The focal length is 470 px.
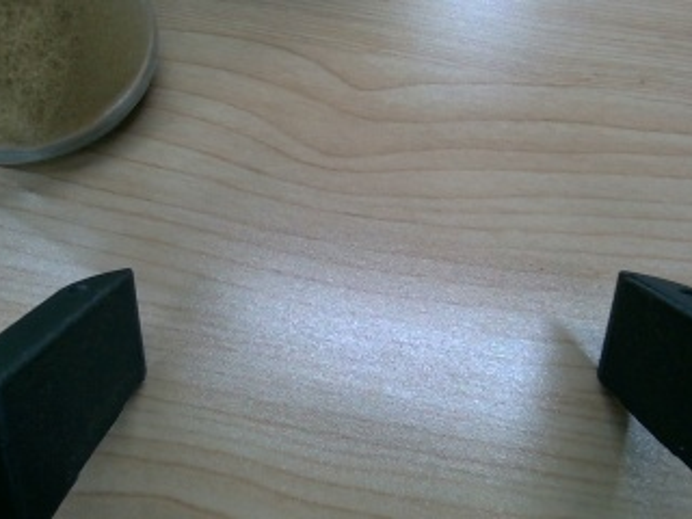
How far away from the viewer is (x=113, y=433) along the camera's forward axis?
124 millimetres

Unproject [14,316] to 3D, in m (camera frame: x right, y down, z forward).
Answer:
(-0.098, 0.017, 0.134)

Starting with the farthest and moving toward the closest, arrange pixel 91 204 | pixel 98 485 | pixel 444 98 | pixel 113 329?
pixel 444 98 → pixel 91 204 → pixel 98 485 → pixel 113 329

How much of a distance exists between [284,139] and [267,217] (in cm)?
3.2

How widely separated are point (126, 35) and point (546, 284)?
0.15 meters

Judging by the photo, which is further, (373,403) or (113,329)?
(373,403)

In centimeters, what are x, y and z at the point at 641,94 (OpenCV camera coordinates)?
(11.2, -6.3, 18.3)

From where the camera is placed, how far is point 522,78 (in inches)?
7.19

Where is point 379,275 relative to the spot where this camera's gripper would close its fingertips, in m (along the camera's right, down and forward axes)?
(0.006, -0.002, 0.034)

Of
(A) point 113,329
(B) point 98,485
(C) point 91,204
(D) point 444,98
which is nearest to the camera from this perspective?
(A) point 113,329

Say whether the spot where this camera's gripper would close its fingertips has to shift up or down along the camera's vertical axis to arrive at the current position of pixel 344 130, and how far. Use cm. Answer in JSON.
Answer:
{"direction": "up", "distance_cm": 5.3}

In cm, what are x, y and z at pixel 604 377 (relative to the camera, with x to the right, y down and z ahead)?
(6.9, 3.2, 12.8)

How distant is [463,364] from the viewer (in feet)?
0.45

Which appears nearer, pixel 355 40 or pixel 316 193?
pixel 316 193

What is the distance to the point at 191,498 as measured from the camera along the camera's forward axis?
0.12 m

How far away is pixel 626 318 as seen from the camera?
96 millimetres

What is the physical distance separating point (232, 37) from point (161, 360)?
0.13 m

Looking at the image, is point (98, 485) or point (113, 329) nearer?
point (113, 329)

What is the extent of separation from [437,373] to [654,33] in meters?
0.17

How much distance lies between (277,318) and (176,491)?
5.2cm

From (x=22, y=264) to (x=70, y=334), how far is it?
0.09m

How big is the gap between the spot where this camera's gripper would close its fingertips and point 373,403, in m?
0.04

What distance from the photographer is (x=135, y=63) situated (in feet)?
0.49

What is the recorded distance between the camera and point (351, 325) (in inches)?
5.49

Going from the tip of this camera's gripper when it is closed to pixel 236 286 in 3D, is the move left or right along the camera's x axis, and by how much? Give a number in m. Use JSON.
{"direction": "left", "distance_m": 0.038}

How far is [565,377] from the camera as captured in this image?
5.37 inches

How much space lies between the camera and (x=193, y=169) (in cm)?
15.8
